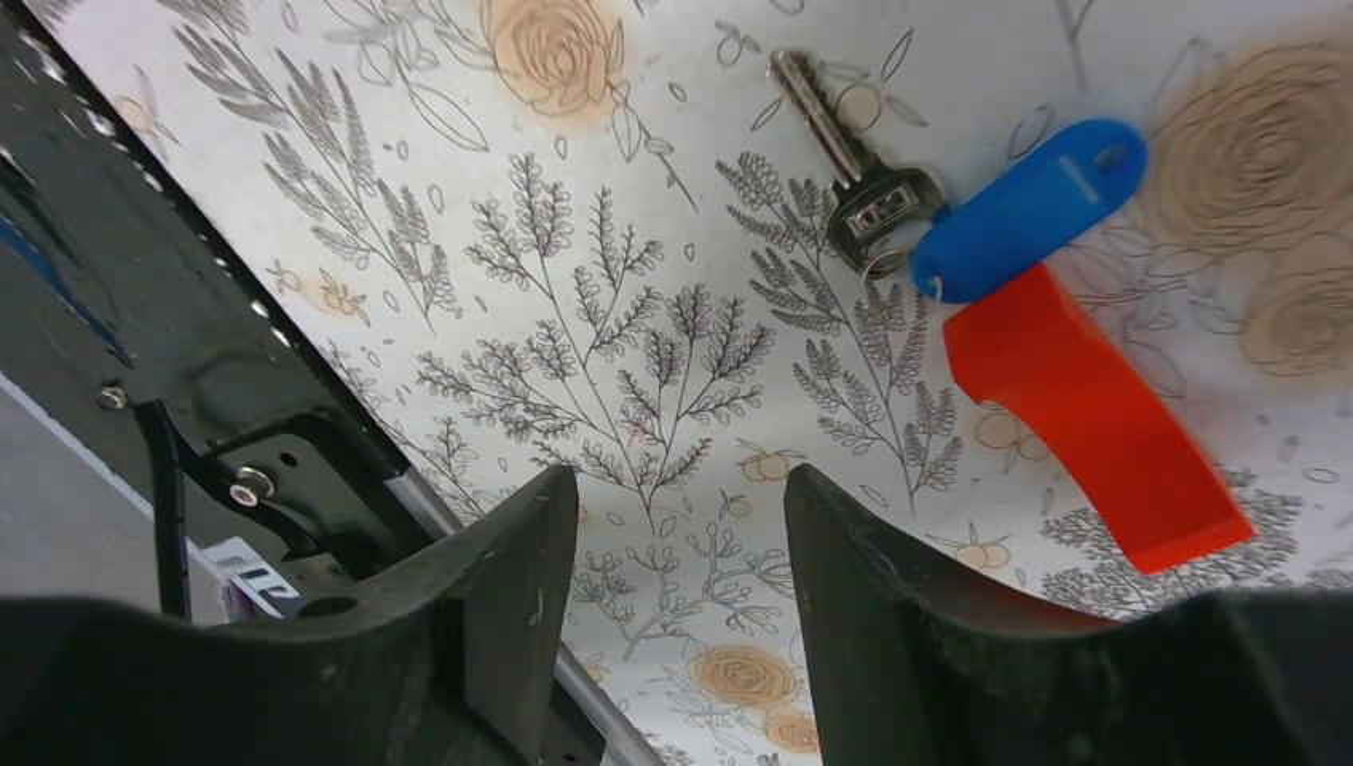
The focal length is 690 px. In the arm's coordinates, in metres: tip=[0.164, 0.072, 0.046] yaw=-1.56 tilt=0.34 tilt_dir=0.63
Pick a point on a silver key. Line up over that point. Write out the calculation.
Silver key: at (838, 152)
Spot straight below the gripper: (712, 370)
Error right in the picture ≈ 0.026 m
Error up in the picture ≈ 0.060 m
Picture right, in the arm's axes = (cos(yaw), sin(yaw)) = (cos(-1.56), sin(-1.56)) = (0.011, -1.000)
Picture up, in the arm's axes = (-sin(yaw), cos(yaw)) = (1.000, 0.011)
Move = error right × picture right + error up × picture up = 0.026 × (0.011, -1.000) + 0.060 × (1.000, 0.011) = (0.060, -0.025) m
New position = tip + move = (0.164, 0.072) + (0.060, -0.025) = (0.224, 0.047) m
Distance to move = √(0.060² + (-0.025)²) = 0.065 m
Lined up before moving (within 0.02 m)? 0.065 ≥ 0.02, so no
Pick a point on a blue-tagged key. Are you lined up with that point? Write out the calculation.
Blue-tagged key: at (868, 201)
Spot straight below the gripper: (712, 370)
Error right in the picture ≈ 0.034 m
Error up in the picture ≈ 0.050 m
Picture right, in the arm's axes = (cos(yaw), sin(yaw)) = (cos(-1.56), sin(-1.56)) = (0.011, -1.000)
Picture up, in the arm's axes = (-sin(yaw), cos(yaw)) = (1.000, 0.011)
Move = error right × picture right + error up × picture up = 0.034 × (0.011, -1.000) + 0.050 × (1.000, 0.011) = (0.050, -0.033) m
New position = tip + move = (0.164, 0.072) + (0.050, -0.033) = (0.214, 0.039) m
Distance to move = √(0.050² + (-0.033)²) = 0.060 m
Lined up (within 0.02 m)? 0.060 ≥ 0.02, so no
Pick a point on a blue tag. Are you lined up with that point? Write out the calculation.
Blue tag: at (1031, 209)
Spot straight below the gripper: (712, 370)
Error right in the picture ≈ 0.066 m
Error up in the picture ≈ 0.051 m
Picture right, in the arm's axes = (cos(yaw), sin(yaw)) = (cos(-1.56), sin(-1.56)) = (0.011, -1.000)
Picture up, in the arm's axes = (-sin(yaw), cos(yaw)) = (1.000, 0.011)
Move = error right × picture right + error up × picture up = 0.066 × (0.011, -1.000) + 0.051 × (1.000, 0.011) = (0.052, -0.065) m
New position = tip + move = (0.164, 0.072) + (0.052, -0.065) = (0.216, 0.007) m
Distance to move = √(0.052² + (-0.065)²) = 0.083 m
Lined up (within 0.02 m)? 0.083 ≥ 0.02, so no
